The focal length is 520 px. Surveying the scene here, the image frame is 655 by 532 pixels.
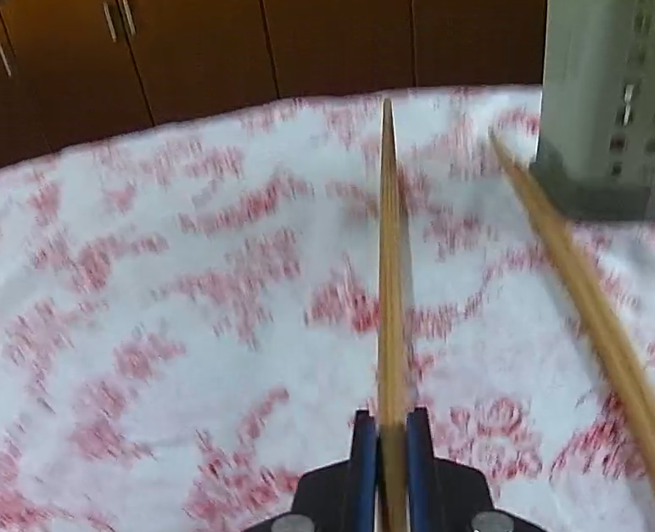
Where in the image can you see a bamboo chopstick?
(391, 272)

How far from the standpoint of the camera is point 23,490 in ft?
0.555

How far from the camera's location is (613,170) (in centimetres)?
21.5

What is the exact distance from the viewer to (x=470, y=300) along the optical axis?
20.9 cm

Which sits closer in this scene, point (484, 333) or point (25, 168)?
point (484, 333)

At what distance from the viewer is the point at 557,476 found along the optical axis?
5.79 inches

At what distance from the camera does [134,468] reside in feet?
0.567

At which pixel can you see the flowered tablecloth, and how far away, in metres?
[54, 340], 0.227 metres

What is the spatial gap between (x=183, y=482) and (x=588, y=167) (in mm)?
216

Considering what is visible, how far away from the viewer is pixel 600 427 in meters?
0.157

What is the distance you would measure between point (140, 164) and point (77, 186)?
4.9cm

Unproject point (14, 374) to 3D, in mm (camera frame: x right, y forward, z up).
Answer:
(-153, 215, -49)

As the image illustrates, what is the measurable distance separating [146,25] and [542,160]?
4.267 ft

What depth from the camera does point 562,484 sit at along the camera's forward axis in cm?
14.5

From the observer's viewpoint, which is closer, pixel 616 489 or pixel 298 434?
pixel 616 489

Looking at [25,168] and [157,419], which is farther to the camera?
[25,168]

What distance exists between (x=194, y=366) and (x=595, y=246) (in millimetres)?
187

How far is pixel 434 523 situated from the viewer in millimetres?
74

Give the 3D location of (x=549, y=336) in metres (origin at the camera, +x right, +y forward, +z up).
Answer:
(0.086, 0.189, -0.027)
